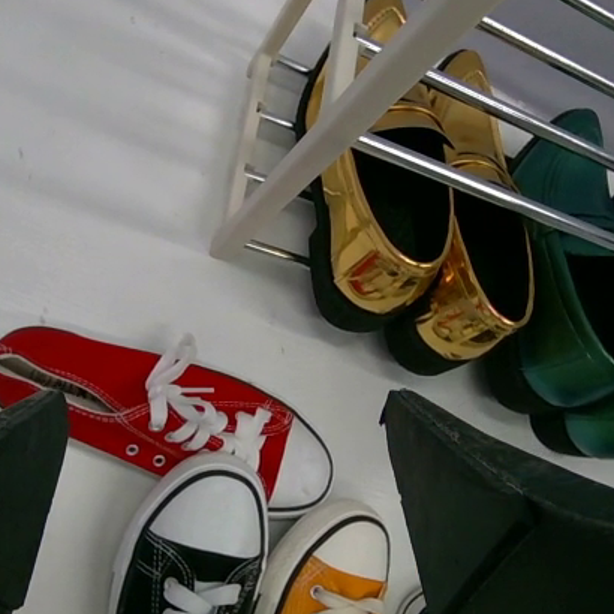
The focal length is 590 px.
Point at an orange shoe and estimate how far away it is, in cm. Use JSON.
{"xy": [319, 611], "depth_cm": 37.5}
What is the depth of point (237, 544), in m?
0.352
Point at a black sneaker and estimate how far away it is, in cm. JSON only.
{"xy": [189, 566], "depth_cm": 34.3}
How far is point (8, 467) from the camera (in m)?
0.113
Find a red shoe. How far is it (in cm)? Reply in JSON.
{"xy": [140, 409], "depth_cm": 35.1}
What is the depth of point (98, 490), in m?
0.397
